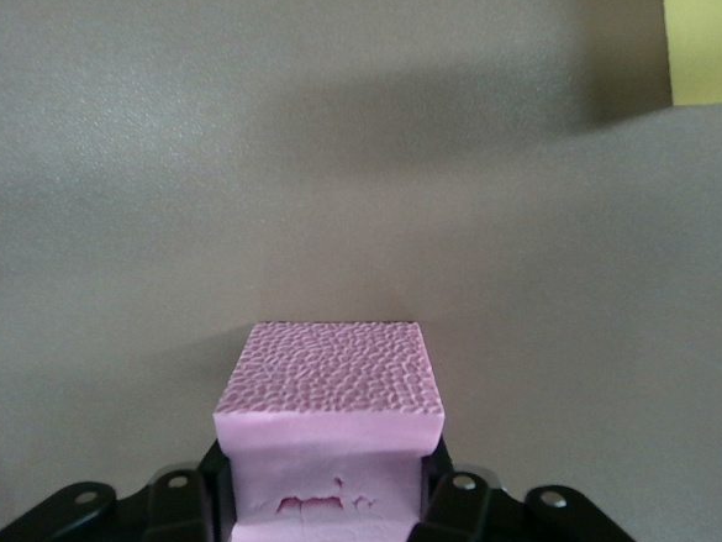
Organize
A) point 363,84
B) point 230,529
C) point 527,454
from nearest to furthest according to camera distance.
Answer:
point 230,529 < point 363,84 < point 527,454

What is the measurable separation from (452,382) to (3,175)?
177mm

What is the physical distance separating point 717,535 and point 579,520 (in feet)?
0.600

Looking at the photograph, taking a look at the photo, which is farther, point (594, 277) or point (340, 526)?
point (594, 277)

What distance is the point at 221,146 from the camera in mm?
161

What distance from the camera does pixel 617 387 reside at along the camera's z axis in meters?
0.193

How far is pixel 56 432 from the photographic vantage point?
191 mm

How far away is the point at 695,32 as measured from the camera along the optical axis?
0.143m

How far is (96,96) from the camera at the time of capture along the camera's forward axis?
155 millimetres

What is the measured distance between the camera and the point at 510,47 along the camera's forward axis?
155 millimetres

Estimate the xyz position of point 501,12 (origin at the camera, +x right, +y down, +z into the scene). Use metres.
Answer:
(0.045, -0.082, 0.152)

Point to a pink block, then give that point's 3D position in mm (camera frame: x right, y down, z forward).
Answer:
(331, 400), at (-8, 37, 135)

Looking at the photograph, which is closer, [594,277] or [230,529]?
[230,529]

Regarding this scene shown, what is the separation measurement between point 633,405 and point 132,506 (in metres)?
0.187

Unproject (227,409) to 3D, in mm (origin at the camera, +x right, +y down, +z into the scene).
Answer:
(-36, 38, 130)

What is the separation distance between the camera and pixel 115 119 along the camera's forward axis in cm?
15.7

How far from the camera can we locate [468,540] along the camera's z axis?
87 mm

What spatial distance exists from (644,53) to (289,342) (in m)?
0.153
